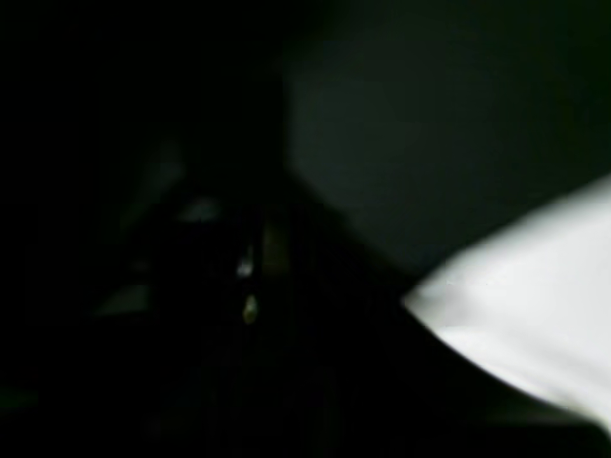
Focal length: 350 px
the spot at (303, 41)-the spot at (483, 297) closer to camera - The spot at (303, 41).
the spot at (422, 147) range from camera - 132mm.
the spot at (465, 277) camera distance - 150mm.
distance the spot at (342, 224) to the spot at (505, 254) - 77mm.
camera depth of the spot at (290, 154) - 118mm.
the spot at (505, 254) z distance from camera - 153mm.
depth of the spot at (342, 224) - 129mm.
